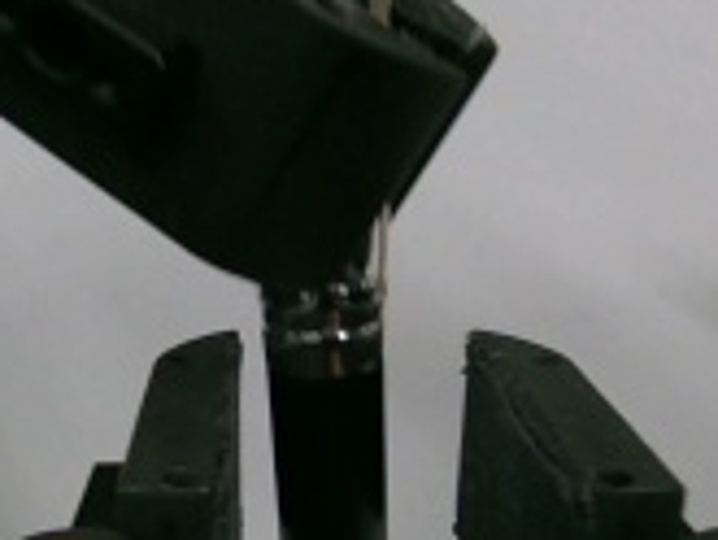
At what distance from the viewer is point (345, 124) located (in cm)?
6.1

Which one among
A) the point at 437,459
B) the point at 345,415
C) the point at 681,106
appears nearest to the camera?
the point at 345,415

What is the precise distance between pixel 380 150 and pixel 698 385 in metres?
0.220

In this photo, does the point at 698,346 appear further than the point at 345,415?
Yes

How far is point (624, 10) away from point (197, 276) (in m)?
0.242

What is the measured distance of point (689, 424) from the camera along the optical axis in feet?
0.815

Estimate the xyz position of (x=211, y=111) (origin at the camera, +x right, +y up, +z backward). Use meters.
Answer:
(-0.010, 0.011, -0.065)

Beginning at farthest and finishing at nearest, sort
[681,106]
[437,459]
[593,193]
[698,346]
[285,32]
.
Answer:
[681,106] → [593,193] → [698,346] → [437,459] → [285,32]

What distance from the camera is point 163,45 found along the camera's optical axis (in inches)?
2.88

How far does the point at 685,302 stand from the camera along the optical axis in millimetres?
284

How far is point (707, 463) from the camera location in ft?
0.787

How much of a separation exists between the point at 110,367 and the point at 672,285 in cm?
16.5

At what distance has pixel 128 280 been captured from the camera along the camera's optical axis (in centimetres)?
26.6

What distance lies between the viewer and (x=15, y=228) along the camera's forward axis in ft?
0.913

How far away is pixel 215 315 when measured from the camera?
260 mm

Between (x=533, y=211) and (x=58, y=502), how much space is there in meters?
0.175

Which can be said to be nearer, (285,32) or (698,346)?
(285,32)

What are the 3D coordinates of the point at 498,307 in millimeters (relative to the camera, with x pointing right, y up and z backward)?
(39, -11, -275)

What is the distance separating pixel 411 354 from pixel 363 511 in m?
0.174

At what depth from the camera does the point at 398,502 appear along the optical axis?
22.0 centimetres

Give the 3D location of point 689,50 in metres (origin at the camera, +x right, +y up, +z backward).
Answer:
(0.130, 0.086, -0.398)

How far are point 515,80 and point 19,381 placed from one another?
221 millimetres
